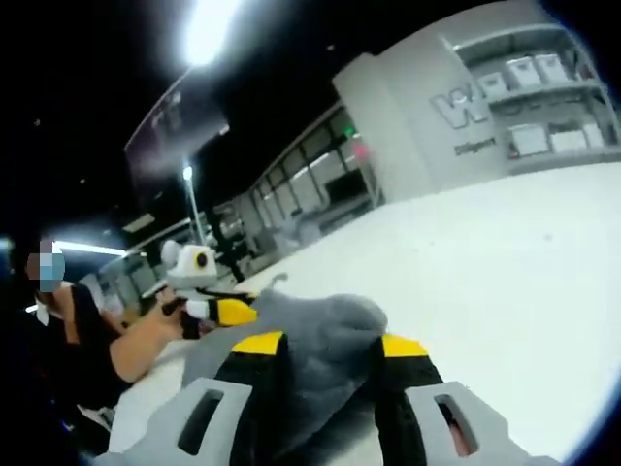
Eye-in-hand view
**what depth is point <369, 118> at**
2.39 m

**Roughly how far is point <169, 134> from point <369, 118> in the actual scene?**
2.59 m

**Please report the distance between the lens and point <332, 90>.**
2.89 m

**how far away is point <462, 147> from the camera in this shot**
1.88 m

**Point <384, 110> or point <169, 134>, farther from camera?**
point <384, 110>

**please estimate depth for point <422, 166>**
2.23 m

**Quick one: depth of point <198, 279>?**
0.27 m

